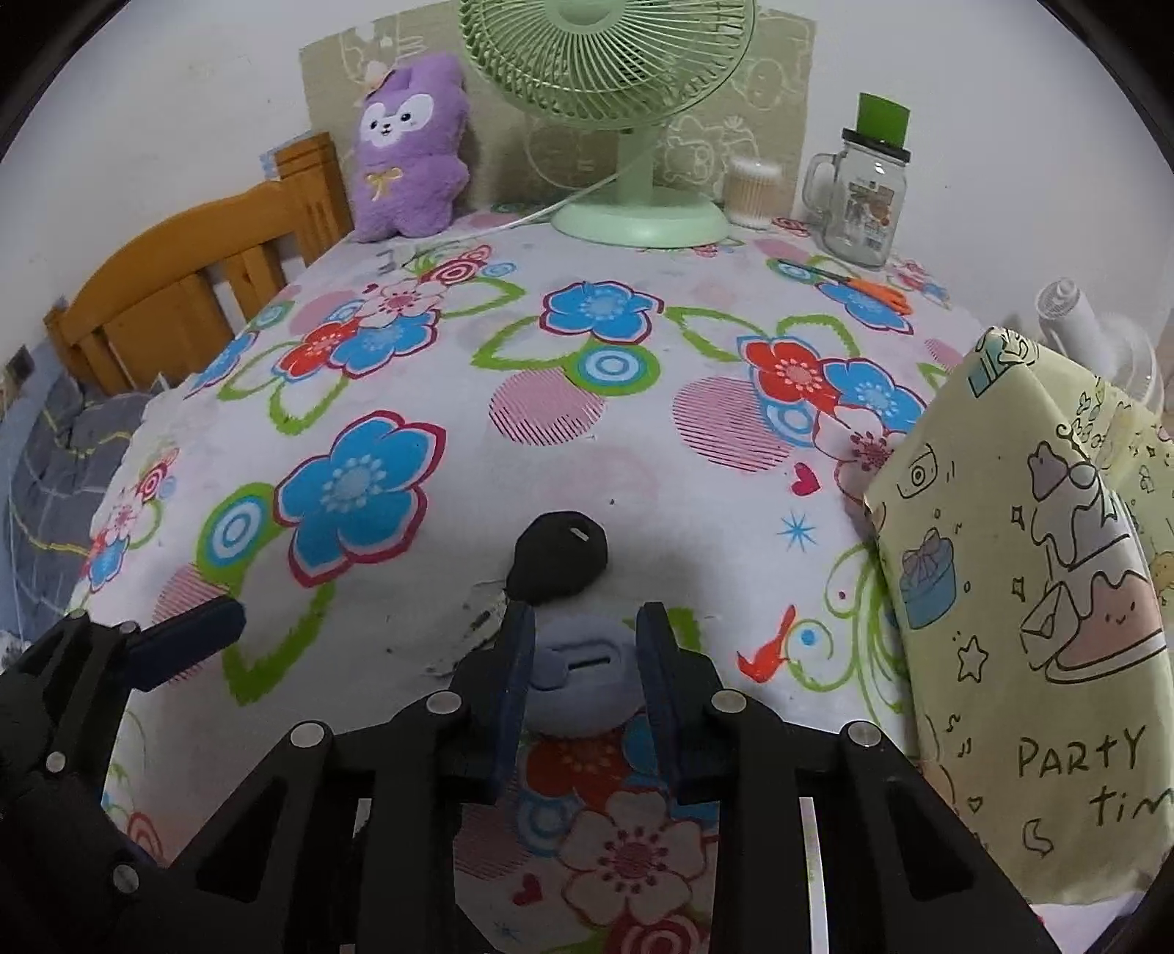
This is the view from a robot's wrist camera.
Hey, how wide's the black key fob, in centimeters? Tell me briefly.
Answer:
3.1 centimeters
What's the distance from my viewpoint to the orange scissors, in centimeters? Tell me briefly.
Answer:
30.0 centimeters.
